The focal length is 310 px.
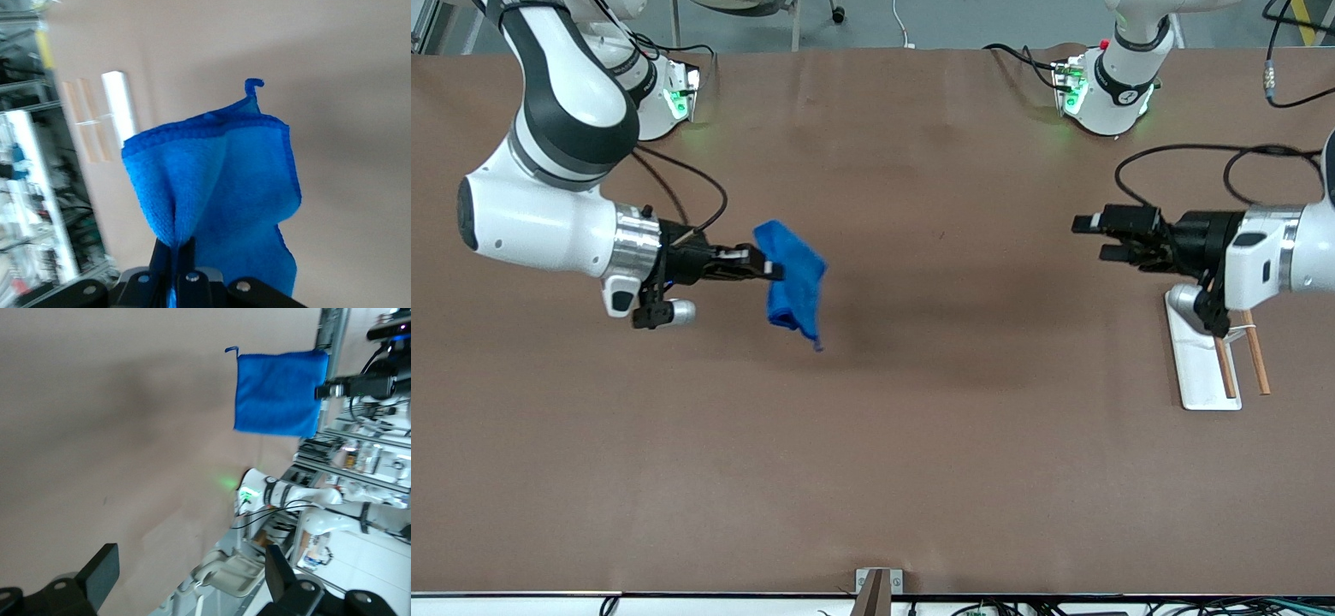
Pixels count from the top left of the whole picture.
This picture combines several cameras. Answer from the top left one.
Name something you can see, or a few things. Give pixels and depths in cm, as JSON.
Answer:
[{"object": "towel", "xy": [217, 180], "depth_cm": 17.2}]

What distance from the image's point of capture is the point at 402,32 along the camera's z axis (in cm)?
34.6

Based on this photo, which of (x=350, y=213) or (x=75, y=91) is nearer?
(x=350, y=213)

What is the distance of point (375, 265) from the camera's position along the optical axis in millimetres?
463

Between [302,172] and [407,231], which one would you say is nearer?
[407,231]

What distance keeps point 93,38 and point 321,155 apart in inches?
30.70

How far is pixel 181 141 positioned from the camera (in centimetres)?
15.4

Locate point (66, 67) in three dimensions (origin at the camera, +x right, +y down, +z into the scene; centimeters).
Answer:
(-55.1, -34.2, 117.7)

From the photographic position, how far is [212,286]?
120mm

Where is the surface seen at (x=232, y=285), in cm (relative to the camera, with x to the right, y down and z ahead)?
(1.0, 4.8, 11.3)

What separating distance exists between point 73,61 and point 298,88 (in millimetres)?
934

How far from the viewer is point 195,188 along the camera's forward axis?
15.2 centimetres

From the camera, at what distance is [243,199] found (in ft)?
0.583

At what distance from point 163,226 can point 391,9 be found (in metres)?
0.364

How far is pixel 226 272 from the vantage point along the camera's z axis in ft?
0.556

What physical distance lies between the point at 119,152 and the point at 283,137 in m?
0.918

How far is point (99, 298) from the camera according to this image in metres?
0.108

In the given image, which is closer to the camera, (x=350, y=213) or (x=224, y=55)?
(x=350, y=213)
